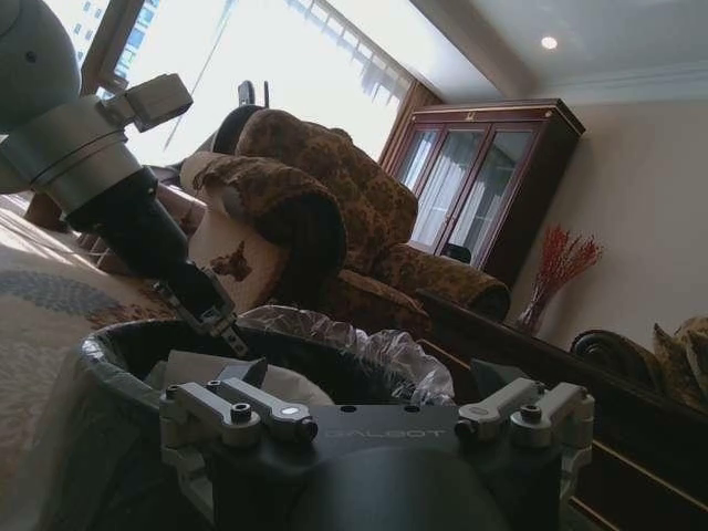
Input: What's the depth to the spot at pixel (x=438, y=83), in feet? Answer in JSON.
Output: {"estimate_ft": 13.1}
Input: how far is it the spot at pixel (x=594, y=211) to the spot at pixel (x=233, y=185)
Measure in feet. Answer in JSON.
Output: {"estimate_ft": 8.8}
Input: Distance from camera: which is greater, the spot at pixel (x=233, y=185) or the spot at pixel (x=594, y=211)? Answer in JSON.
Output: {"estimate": "spot at pixel (x=594, y=211)"}
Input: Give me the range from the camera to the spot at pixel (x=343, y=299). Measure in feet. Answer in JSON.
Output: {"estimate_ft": 4.4}
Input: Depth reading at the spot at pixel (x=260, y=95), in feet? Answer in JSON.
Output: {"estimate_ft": 9.4}
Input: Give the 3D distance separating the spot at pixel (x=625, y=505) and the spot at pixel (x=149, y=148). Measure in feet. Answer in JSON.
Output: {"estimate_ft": 11.3}
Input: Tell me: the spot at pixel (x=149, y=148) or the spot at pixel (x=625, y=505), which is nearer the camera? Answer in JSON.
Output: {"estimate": "spot at pixel (x=625, y=505)"}
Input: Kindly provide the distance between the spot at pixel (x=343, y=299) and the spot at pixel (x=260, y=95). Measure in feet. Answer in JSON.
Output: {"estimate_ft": 6.7}
